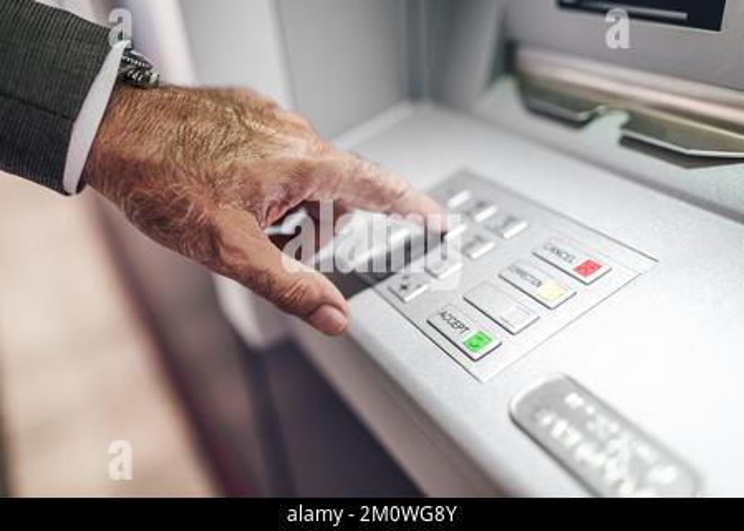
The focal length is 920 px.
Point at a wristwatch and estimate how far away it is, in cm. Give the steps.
Pixel: (138, 70)
Opposite edges: (123, 55), (156, 87)
Span in pixels = √((156 - 123)² + (87 - 55)²) = 46 px
Actual span ≈ 2.3 cm
Depth = focal length × actual span / span in pixels = 920 × 2.3 / 46 = 46.0 cm
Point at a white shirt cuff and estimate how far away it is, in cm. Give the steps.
Pixel: (91, 118)
Opposite edges: (65, 191), (120, 42)
Span in pixels = √((120 - 65)² + (191 - 42)²) = 159 px
Actual span ≈ 7.7 cm
Depth = focal length × actual span / span in pixels = 920 × 7.7 / 159 = 44.6 cm
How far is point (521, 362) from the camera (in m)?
0.392
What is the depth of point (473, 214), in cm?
46.7
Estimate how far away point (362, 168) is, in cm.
45.8
